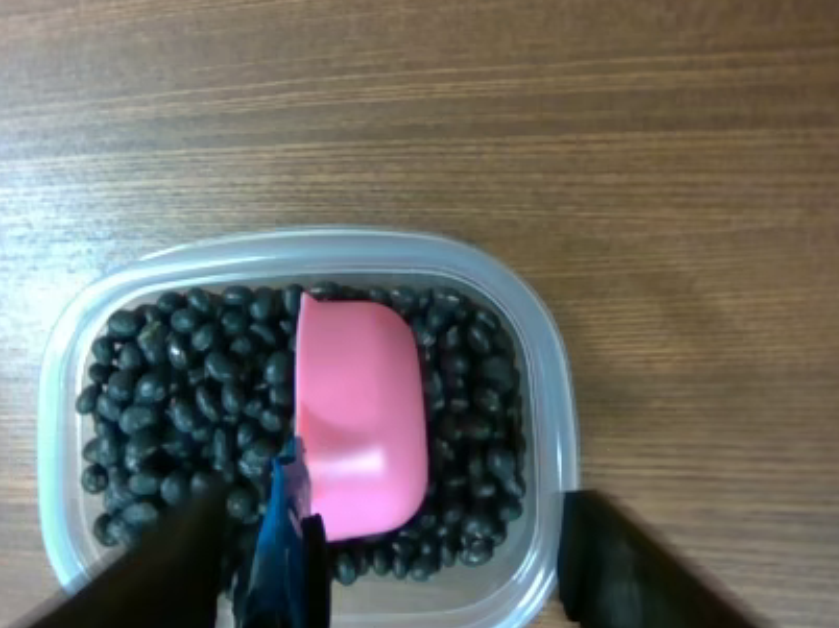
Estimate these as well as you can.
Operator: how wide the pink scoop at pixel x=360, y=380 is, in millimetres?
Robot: Around 36 mm.
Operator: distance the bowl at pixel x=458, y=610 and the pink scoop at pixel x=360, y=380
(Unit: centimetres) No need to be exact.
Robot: Around 7 cm.
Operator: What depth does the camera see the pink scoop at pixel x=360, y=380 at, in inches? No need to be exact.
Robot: Around 7 in.
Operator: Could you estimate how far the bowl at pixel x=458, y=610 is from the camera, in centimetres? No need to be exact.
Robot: Around 19 cm.
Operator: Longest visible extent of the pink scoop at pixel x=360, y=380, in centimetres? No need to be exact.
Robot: Around 7 cm.
